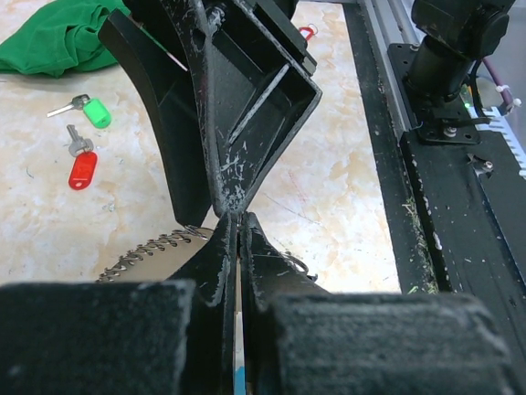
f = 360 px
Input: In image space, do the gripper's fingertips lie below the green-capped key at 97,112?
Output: Yes.
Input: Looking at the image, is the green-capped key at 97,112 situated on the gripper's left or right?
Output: Left.
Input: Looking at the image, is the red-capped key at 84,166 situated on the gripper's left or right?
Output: Left.
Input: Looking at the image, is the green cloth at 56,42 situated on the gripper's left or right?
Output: Left.
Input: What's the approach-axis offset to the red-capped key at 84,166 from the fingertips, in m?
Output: 0.162m.
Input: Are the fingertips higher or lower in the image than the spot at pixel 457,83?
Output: Lower.
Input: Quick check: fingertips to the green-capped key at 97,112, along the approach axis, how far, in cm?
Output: 24.1cm.
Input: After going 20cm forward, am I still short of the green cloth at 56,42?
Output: Yes.
